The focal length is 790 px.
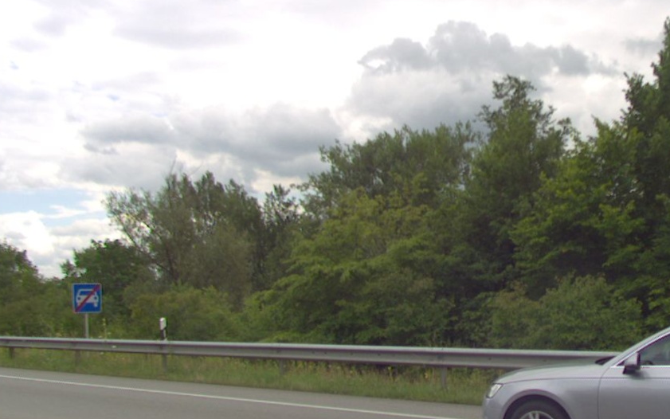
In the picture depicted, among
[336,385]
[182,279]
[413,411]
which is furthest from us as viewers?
[182,279]

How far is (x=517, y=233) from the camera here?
787 inches

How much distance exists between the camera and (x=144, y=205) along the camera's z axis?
2005 inches

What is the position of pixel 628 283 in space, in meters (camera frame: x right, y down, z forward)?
(6.51, 1.55, 17.00)

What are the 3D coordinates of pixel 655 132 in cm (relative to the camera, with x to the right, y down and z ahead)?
(745, -177, 1805)

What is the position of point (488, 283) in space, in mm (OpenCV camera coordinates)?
(3913, 1792, 19869)

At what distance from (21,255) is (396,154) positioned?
113 feet

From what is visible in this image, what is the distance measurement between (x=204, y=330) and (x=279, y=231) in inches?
2229

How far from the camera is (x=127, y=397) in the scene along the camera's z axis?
47.4 ft

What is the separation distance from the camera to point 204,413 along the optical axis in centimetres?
1157

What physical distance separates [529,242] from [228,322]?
9.13 m

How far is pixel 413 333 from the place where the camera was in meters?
18.3

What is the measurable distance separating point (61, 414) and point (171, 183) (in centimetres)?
4244

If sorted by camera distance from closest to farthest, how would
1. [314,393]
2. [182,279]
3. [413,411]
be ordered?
[413,411] < [314,393] < [182,279]

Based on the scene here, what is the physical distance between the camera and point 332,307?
23872mm

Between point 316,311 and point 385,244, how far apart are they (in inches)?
107

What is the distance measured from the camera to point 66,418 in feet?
38.3

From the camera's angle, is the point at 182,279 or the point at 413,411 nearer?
the point at 413,411

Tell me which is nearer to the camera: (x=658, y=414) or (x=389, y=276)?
(x=658, y=414)

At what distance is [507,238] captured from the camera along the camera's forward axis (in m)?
20.2

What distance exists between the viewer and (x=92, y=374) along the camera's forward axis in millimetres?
19157

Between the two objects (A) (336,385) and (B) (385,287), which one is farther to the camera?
(B) (385,287)

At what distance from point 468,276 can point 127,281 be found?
34.4 meters
